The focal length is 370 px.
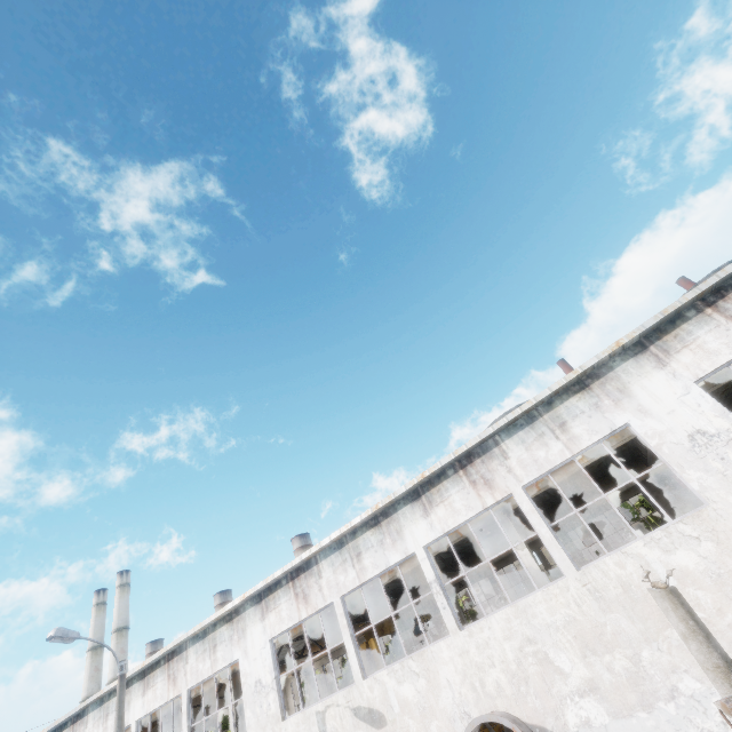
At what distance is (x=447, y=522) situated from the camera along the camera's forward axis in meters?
12.9

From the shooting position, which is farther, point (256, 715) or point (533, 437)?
point (256, 715)

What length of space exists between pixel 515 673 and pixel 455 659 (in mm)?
1765

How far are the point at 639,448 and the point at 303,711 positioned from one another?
21.0m

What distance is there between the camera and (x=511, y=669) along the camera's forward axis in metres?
10.4

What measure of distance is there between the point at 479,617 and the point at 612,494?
2064 centimetres

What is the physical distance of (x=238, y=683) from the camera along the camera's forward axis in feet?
63.2

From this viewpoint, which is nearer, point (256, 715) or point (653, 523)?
point (256, 715)

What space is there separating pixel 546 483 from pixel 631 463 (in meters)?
16.0

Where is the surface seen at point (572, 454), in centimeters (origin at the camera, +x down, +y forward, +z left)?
(278, 1147, -647)

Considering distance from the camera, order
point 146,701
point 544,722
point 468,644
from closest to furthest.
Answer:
point 544,722
point 468,644
point 146,701

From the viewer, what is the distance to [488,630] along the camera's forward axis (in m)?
11.0

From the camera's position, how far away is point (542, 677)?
32.6 ft

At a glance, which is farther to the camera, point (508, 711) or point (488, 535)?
point (488, 535)

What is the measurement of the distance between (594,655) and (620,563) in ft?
7.98

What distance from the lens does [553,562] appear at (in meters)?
32.4

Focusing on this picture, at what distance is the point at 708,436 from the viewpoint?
32.2ft

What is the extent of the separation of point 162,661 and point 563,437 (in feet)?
71.7

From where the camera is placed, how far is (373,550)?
1412cm

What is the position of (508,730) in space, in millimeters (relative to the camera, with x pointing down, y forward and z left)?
(10085, 10133, -3942)

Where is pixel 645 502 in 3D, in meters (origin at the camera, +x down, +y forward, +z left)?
(10.93, 29.28, -22.37)

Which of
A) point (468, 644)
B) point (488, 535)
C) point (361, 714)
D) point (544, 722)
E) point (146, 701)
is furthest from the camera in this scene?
point (488, 535)

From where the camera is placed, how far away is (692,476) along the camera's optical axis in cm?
970
